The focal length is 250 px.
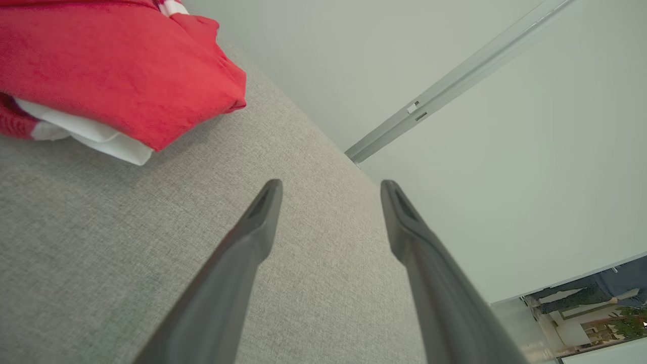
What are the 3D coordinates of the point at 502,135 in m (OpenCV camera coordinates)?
(0.502, -0.111, 0.678)

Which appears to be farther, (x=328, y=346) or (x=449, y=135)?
(x=449, y=135)

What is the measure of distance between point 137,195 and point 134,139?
49 millimetres

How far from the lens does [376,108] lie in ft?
2.27

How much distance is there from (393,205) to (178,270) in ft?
0.47

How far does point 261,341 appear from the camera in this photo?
0.17 meters

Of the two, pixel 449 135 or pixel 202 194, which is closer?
pixel 202 194

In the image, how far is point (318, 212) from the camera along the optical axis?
0.28 metres

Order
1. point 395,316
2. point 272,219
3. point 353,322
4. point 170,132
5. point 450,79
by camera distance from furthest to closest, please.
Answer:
1. point 450,79
2. point 395,316
3. point 353,322
4. point 170,132
5. point 272,219

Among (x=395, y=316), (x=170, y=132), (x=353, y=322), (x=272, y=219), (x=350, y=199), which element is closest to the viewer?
(x=272, y=219)

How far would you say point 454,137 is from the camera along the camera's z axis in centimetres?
70.9

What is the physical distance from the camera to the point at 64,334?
105 millimetres

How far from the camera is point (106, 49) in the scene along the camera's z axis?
11.9 centimetres

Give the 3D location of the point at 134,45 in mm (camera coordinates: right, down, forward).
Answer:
(-103, -71, 129)

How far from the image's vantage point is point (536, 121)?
0.64 meters

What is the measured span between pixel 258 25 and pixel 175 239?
2.038 feet

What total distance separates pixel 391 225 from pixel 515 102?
0.74 meters

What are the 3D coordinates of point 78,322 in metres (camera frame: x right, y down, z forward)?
(-0.119, 0.072, 0.111)

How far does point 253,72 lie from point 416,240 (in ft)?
1.19

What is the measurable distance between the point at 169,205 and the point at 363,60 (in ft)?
1.93

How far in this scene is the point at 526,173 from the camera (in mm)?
732

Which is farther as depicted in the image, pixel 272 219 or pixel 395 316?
pixel 395 316

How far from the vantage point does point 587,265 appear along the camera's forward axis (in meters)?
0.89
